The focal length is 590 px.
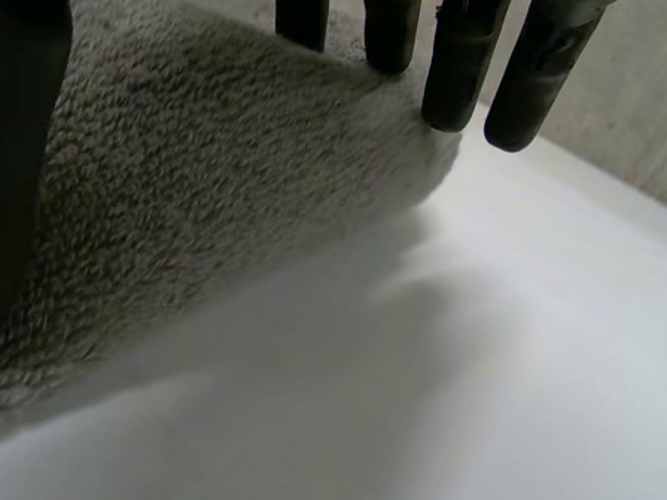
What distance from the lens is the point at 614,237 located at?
1.405ft

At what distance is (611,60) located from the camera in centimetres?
56.0

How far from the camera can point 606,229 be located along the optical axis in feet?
1.434

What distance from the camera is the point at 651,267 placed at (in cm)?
40.7

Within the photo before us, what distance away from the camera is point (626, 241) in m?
0.431

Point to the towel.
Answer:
[209, 174]
